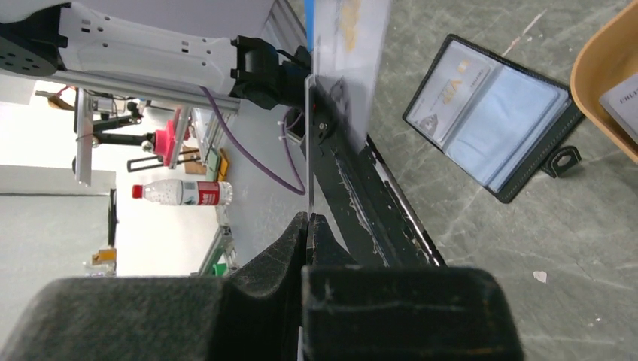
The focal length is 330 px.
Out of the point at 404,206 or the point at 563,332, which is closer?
the point at 563,332

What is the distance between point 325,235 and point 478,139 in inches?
9.83

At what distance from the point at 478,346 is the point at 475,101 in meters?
0.323

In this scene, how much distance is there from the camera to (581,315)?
24.1 centimetres

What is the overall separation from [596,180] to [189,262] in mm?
2898

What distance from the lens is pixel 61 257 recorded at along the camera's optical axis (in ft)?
8.458

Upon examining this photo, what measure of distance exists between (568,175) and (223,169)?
0.782 meters

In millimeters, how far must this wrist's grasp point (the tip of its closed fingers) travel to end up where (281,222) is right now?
490

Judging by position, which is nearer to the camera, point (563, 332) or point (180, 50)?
point (563, 332)

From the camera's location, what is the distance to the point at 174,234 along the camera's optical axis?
279.5 cm

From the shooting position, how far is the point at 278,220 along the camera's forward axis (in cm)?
63.6

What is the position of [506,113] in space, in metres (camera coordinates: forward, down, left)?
(0.286, -0.057, -0.160)

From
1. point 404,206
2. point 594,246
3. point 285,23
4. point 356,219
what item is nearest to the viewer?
point 594,246

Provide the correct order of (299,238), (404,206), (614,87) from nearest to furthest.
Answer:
(299,238)
(614,87)
(404,206)

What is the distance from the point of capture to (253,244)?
28.55 inches

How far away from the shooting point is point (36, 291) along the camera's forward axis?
7.812ft

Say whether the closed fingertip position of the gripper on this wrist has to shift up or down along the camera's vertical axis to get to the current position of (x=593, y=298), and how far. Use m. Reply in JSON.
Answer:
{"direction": "down", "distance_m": 0.069}

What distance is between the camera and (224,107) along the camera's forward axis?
85.0 cm

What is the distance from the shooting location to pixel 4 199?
2.644 meters

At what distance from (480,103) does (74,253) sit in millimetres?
3264

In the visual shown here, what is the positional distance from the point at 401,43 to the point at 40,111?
3699mm

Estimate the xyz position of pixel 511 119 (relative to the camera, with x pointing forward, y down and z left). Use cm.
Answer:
(28.2, -5.2, -16.2)

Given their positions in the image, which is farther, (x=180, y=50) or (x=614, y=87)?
(x=180, y=50)

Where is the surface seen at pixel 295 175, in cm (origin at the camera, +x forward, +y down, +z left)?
(59.1, -0.6, 5.3)

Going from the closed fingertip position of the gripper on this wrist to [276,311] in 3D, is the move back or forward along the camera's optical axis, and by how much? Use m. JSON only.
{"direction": "back", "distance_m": 0.101}

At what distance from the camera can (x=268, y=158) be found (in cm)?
68.6

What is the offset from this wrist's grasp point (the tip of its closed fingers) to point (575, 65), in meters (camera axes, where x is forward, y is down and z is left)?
(0.069, -0.095, -0.175)
